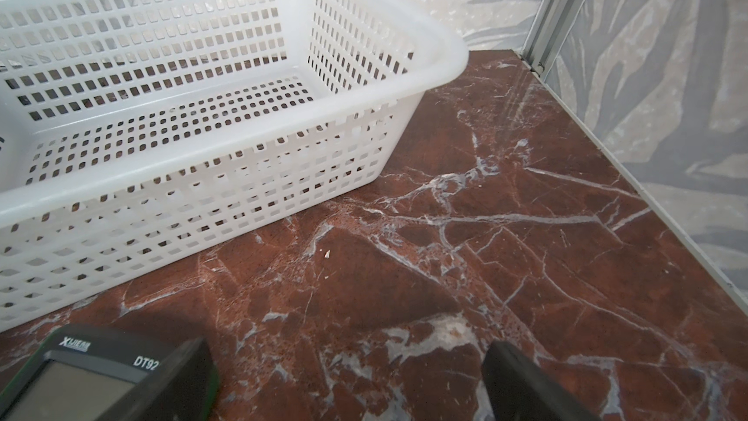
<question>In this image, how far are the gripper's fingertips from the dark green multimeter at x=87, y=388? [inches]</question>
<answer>5</answer>
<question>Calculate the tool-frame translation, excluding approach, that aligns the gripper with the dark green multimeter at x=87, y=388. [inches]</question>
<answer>5 left and 2 down</answer>
